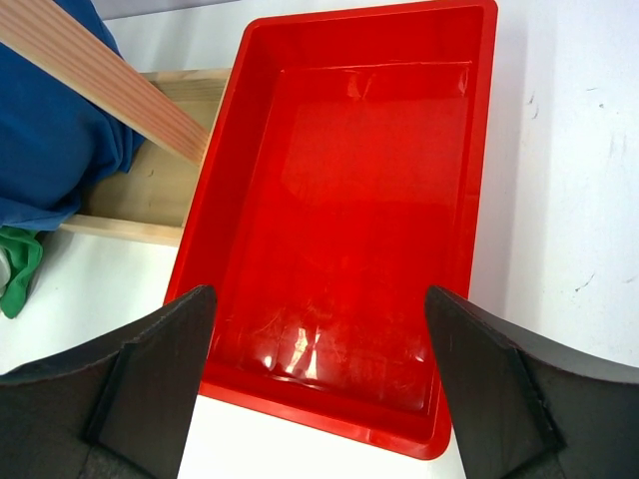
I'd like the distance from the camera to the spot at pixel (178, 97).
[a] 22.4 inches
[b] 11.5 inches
[a]
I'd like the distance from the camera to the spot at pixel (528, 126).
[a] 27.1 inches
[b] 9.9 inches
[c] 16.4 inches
[c]
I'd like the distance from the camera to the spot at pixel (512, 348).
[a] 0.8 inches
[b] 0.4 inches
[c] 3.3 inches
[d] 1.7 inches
[c]
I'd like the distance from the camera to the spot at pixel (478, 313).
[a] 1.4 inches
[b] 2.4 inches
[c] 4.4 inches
[c]
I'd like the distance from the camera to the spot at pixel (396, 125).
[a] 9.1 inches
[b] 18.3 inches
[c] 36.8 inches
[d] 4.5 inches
[b]
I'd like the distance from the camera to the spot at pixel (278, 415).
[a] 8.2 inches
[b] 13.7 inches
[b]
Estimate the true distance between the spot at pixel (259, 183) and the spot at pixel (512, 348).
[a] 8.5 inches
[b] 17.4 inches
[b]
